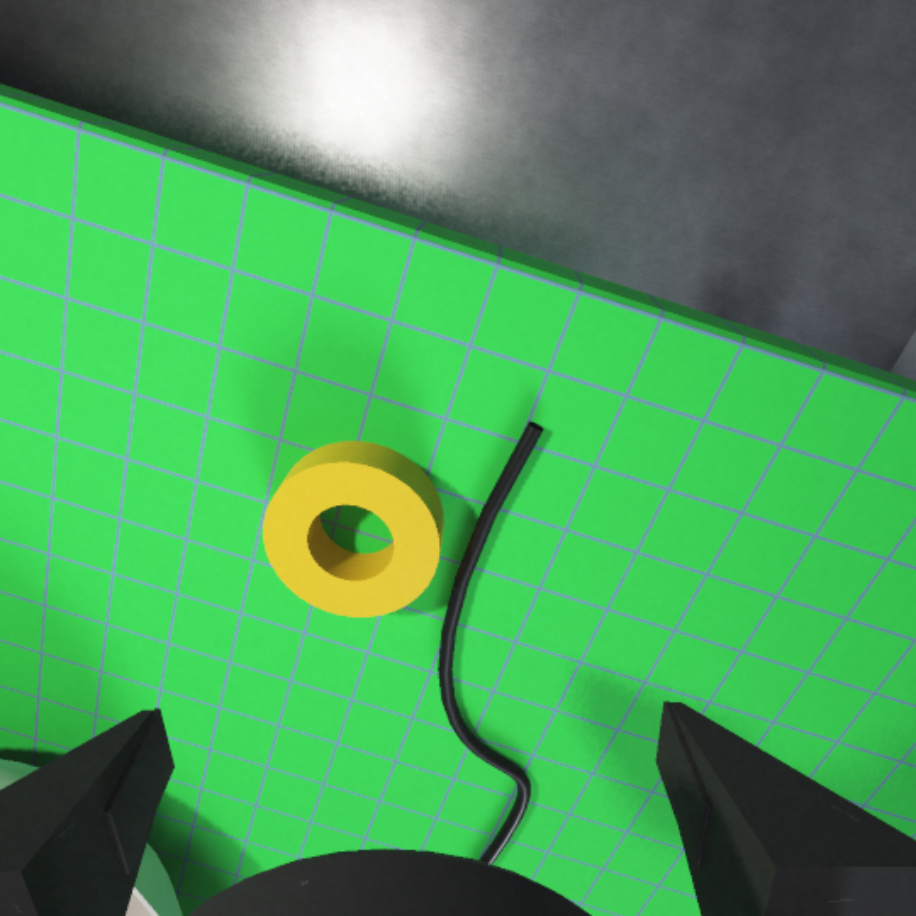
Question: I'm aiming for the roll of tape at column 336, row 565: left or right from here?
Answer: left

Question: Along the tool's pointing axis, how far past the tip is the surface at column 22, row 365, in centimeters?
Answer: 13.1

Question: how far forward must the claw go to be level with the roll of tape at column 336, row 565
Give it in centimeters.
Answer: 10.9

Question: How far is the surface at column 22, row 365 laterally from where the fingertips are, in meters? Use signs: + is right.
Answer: -0.148

